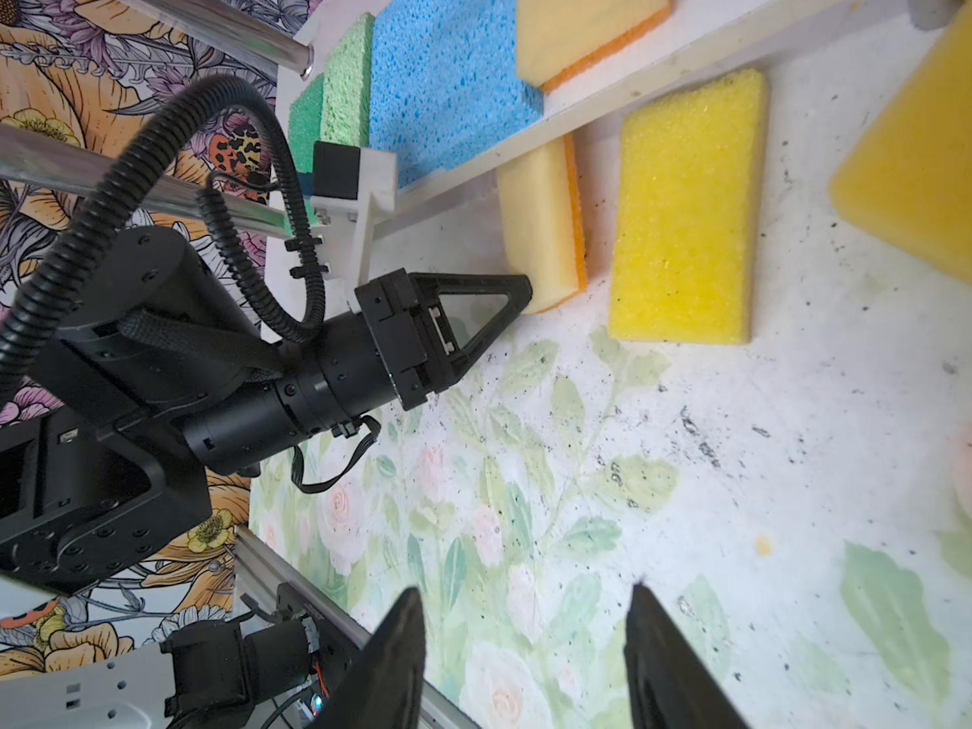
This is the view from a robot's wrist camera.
Assuming x increases rightward, does the pale yellow sponge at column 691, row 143 have a smaller x-coordinate than the image's centre pixel?
(1) no (2) yes
Answer: (1)
Would a small pan to the right move the pale yellow sponge closer to the edge of the picture?
(1) yes (2) no
Answer: (2)
